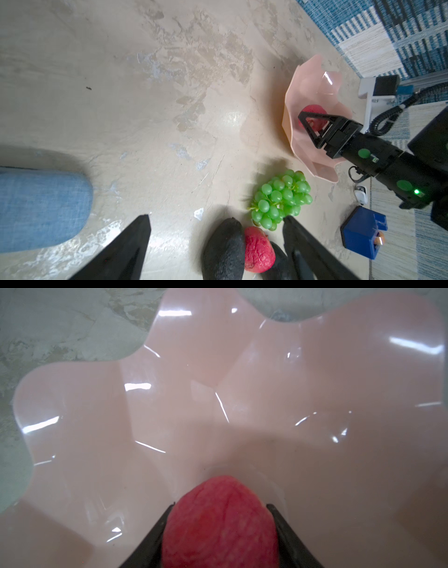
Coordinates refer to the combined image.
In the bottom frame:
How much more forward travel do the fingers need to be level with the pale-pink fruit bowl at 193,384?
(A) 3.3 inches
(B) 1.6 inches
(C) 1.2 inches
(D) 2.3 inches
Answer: (B) 1.6 inches
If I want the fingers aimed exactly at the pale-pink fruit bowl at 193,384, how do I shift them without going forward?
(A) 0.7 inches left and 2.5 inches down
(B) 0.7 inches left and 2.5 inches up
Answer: (B) 0.7 inches left and 2.5 inches up
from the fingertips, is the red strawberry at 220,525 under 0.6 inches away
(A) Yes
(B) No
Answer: (B) No
